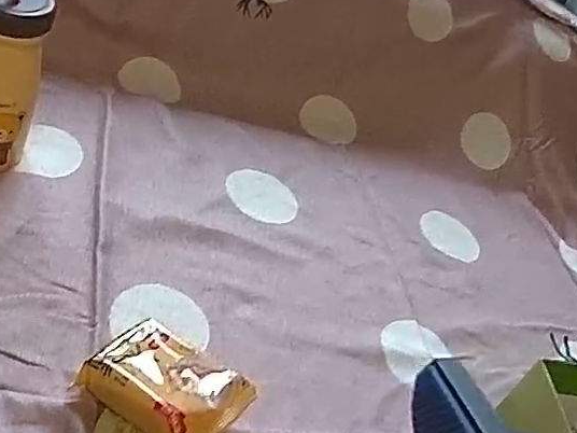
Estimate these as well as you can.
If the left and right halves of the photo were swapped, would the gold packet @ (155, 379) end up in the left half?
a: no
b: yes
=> a
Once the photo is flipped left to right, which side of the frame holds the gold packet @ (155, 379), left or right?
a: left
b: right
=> b
